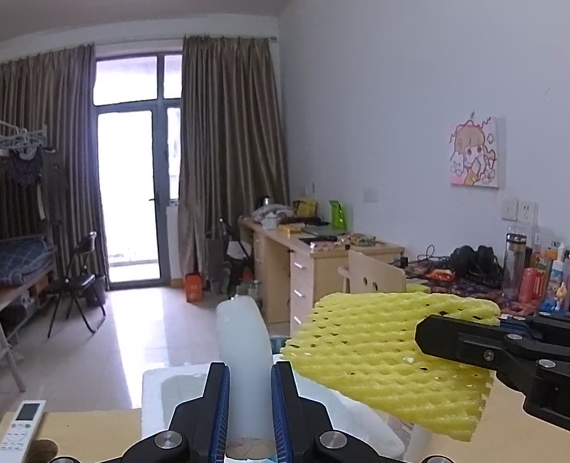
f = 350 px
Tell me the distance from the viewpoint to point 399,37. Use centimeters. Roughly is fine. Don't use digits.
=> one hundred seventy-three centimetres
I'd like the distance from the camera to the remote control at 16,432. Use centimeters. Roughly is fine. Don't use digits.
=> thirty-two centimetres
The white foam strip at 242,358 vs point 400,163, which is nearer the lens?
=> the white foam strip at 242,358
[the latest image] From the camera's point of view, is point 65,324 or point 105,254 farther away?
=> point 105,254
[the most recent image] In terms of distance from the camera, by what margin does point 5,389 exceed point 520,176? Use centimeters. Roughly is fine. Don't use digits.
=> twenty-eight centimetres
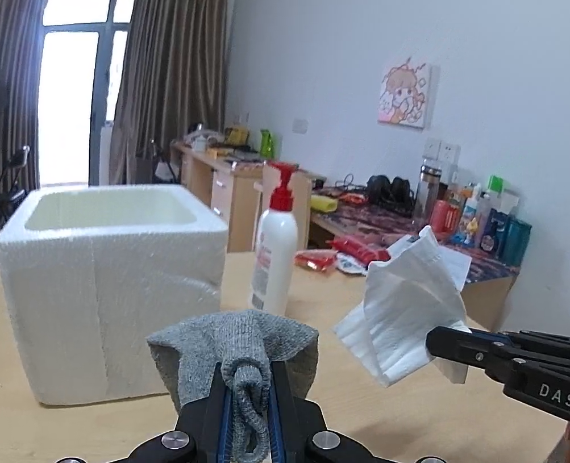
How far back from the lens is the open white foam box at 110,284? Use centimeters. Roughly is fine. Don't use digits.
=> twenty-three centimetres
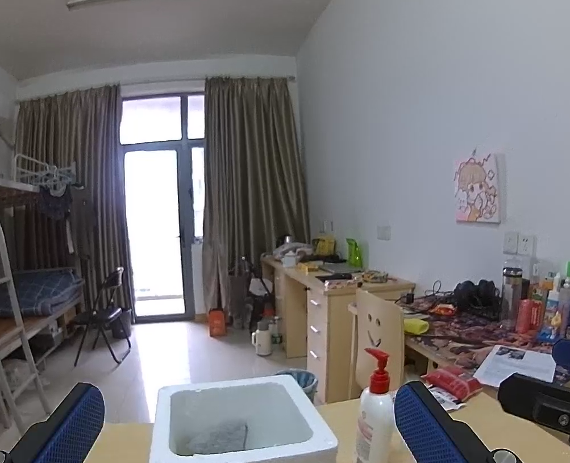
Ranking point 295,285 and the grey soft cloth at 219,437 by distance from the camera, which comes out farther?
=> point 295,285
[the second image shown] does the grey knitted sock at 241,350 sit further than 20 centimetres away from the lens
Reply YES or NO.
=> NO
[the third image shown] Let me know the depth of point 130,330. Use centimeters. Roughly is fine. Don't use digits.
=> three hundred eighteen centimetres
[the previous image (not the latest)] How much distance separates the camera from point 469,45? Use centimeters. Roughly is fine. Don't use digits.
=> one hundred eleven centimetres
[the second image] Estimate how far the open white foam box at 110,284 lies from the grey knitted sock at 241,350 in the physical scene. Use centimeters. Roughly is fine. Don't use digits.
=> seventeen centimetres
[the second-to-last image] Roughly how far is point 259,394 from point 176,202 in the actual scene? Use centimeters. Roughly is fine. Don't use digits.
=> twenty-eight centimetres
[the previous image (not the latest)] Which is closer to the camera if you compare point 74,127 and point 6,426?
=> point 6,426
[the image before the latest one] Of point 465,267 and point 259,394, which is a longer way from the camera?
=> point 465,267
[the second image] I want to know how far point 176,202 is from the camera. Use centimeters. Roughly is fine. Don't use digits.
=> thirty-five centimetres
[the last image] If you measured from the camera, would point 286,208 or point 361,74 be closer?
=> point 361,74
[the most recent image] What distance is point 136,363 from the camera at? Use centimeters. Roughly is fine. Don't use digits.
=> two hundred fifty centimetres
